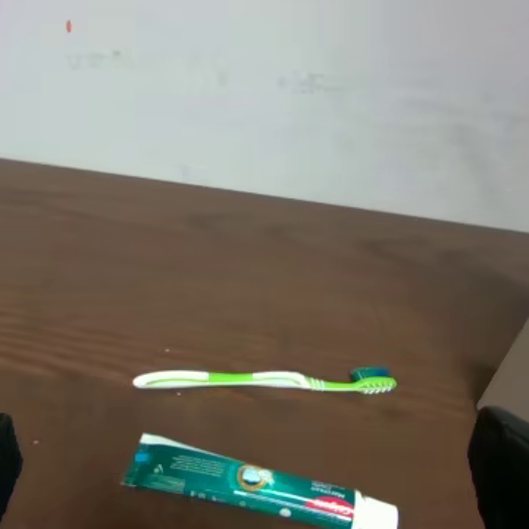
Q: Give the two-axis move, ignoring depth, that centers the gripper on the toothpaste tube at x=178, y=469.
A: Roughly 29 mm left and 142 mm down.
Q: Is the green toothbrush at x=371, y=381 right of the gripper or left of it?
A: The answer is right.
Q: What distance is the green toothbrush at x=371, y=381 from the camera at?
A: About 349 mm.
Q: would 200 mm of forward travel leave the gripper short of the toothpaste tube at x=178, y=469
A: nope
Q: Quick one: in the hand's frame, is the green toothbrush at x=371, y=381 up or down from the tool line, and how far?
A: Go 157 mm down.
